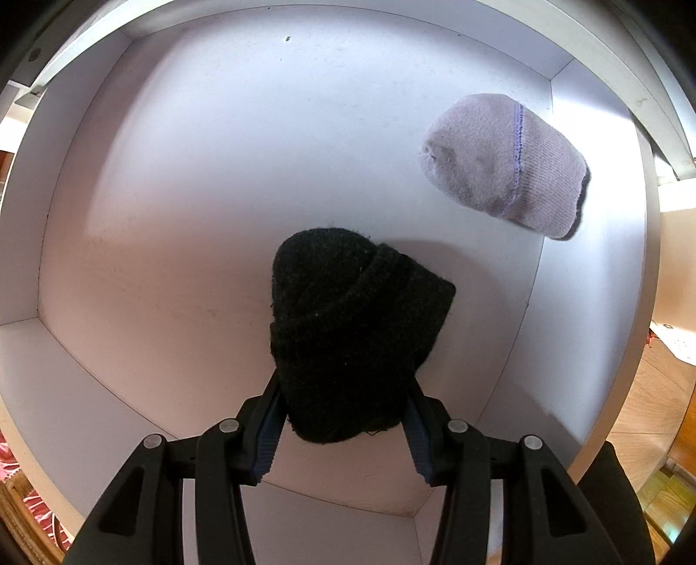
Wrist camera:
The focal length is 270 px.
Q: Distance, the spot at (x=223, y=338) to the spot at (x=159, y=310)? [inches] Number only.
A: 1.9
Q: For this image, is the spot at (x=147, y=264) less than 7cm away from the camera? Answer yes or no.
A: No
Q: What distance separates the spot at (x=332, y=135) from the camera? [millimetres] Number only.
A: 116
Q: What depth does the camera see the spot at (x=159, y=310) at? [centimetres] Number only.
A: 13.2
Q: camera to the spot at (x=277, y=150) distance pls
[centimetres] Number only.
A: 11.8
